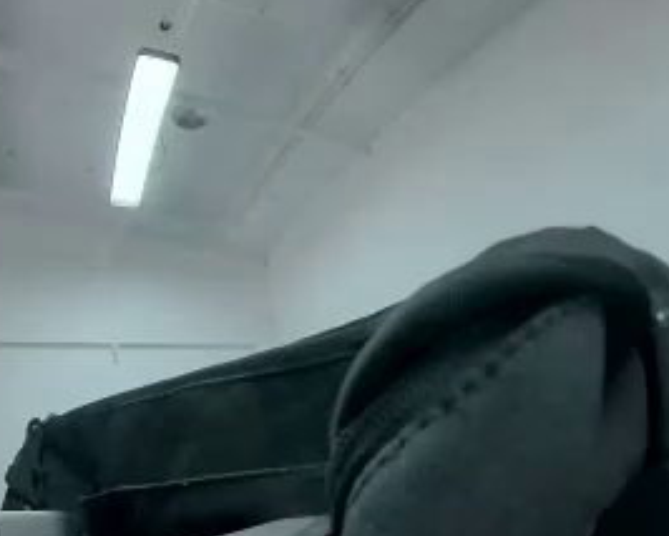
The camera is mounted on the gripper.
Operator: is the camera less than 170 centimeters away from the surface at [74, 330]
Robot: no
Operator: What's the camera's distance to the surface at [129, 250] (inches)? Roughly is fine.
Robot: approximately 123 inches
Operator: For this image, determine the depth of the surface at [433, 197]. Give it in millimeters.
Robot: approximately 2071 millimeters
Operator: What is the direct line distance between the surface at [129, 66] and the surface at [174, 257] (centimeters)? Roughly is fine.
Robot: approximately 168 centimeters
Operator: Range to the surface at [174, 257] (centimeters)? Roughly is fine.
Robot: approximately 330 centimeters
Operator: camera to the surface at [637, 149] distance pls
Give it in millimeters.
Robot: approximately 1210 millimeters
